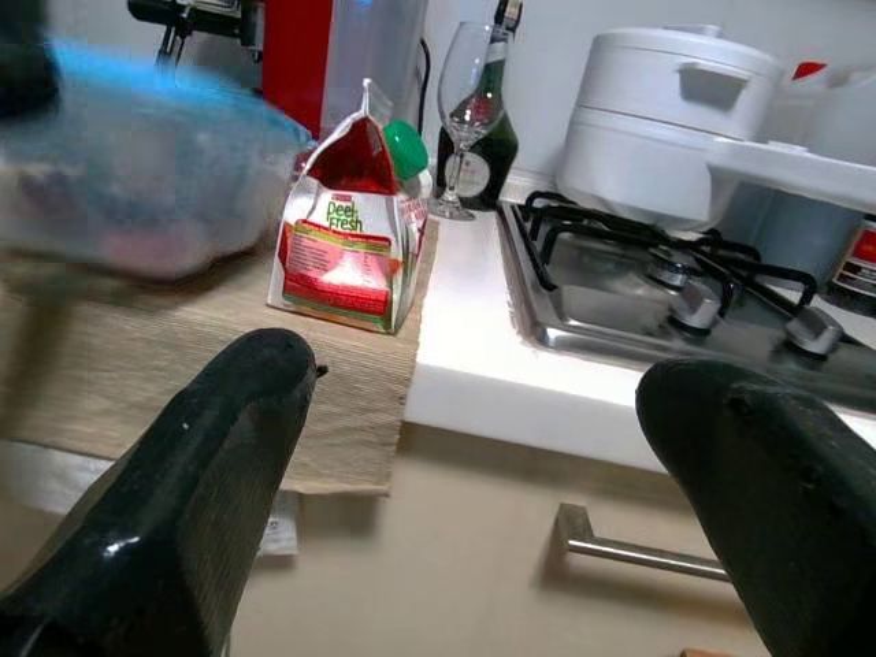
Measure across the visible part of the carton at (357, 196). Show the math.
Actual size ≈ 11.0 cm
Endpoints: (334, 322), (378, 90)
Apparent size = sqrt((378 - 334)^2 + (322 - 90)^2) = 236 px
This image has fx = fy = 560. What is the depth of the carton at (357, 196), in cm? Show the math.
Depth = focal length * actual size / apparent size = 560 * 11.0 / 236 = 26.1 cm
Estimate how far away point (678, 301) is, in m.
0.34
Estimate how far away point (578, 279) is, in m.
0.42
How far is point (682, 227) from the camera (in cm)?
55.2
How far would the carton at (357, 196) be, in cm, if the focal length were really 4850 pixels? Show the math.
Depth = focal length * actual size / apparent size = 4850 * 11.0 / 236 = 226.1 cm
